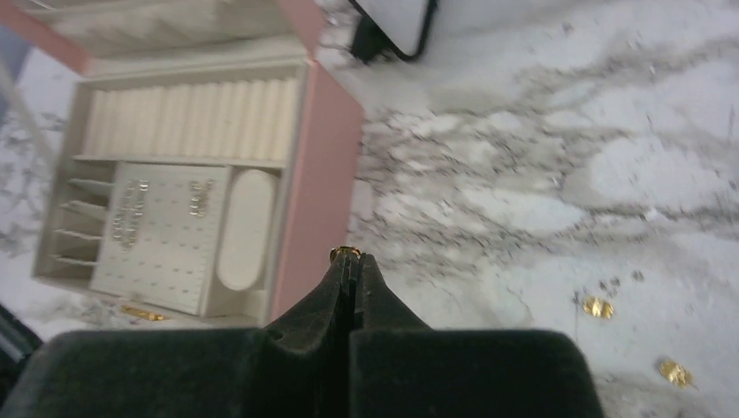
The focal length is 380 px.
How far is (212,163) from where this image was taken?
0.837 feet

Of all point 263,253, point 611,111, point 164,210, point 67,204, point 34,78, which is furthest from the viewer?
point 34,78

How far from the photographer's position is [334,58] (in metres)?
0.324

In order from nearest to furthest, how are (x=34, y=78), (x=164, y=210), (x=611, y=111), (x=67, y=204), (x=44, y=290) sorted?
(x=611, y=111) → (x=164, y=210) → (x=67, y=204) → (x=44, y=290) → (x=34, y=78)

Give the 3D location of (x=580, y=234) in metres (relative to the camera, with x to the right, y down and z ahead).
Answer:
(0.130, 0.016, 0.233)

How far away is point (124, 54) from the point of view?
30.2 cm

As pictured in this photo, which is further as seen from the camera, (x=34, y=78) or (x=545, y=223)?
(x=34, y=78)

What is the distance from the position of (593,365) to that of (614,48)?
0.647ft

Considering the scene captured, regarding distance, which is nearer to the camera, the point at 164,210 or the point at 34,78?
the point at 164,210

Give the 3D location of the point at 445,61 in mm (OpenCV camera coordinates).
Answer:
(56, -110, 286)

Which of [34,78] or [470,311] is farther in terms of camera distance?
[34,78]

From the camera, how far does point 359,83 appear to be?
1.020ft

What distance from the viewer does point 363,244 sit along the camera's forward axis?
0.287 m

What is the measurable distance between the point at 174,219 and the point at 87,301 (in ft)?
0.750

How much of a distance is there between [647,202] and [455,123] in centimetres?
12.8

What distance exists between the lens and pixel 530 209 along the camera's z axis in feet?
0.809

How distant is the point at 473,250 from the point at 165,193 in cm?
21.6

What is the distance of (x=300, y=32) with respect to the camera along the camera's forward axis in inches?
8.65

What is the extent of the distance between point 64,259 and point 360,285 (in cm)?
30.5

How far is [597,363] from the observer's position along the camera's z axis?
0.218 metres

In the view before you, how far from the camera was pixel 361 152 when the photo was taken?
0.986 feet

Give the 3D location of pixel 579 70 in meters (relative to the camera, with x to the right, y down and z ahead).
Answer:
(0.137, -0.091, 0.249)

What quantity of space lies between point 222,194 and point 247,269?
5.8 cm
